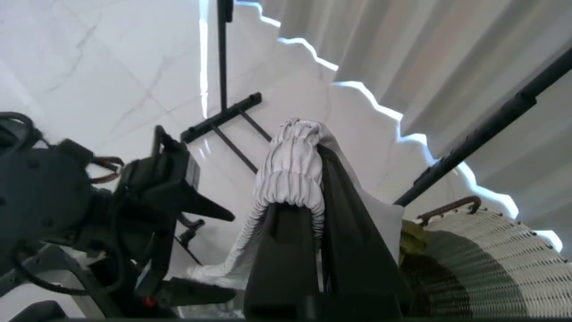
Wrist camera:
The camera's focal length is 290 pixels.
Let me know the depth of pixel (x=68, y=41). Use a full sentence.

In camera coordinates, pixel (x=68, y=41) has a depth of 131.3 centimeters.

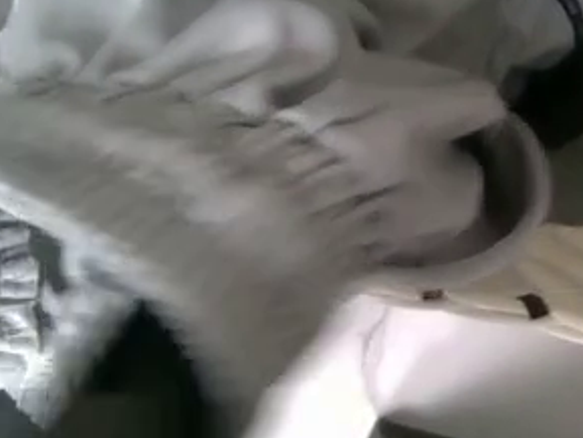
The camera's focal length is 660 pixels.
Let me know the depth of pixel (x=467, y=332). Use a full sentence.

In camera coordinates, pixel (x=467, y=332) has a depth of 70.0 centimeters.

